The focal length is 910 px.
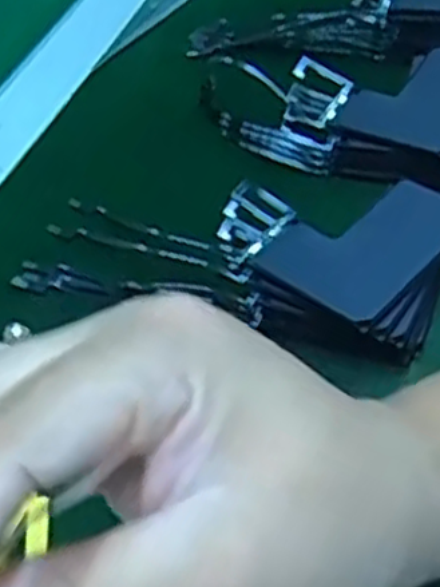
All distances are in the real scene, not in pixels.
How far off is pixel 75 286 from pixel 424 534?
0.23 meters

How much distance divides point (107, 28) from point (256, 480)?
0.42m

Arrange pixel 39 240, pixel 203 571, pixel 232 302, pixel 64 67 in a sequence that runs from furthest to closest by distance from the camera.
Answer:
pixel 64 67
pixel 39 240
pixel 232 302
pixel 203 571

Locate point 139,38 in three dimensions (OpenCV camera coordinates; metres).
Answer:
(-0.047, -0.149, 0.533)

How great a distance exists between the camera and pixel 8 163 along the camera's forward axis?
0.46 meters

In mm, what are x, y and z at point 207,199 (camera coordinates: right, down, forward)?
(-6, -47, 461)

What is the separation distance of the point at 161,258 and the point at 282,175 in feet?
0.29

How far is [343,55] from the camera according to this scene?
500 millimetres

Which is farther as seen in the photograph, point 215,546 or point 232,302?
point 232,302

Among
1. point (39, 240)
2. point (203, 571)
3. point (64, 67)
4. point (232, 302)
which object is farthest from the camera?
point (64, 67)

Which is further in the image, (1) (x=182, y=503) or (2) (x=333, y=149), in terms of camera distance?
(2) (x=333, y=149)

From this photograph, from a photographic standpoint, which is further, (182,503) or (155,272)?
(155,272)

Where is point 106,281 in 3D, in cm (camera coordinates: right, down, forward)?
(-4.9, -0.5, 39.2)

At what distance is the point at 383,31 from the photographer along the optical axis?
0.47 metres

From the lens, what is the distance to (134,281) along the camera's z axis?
0.38m

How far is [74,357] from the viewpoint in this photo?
6.45 inches

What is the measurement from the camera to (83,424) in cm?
16.0

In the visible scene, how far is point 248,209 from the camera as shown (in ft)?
1.26

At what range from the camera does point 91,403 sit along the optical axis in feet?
0.53

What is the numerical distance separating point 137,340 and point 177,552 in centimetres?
3.8

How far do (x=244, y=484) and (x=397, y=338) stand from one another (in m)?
0.18

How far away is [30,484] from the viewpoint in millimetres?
155

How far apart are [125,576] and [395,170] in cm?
29.5
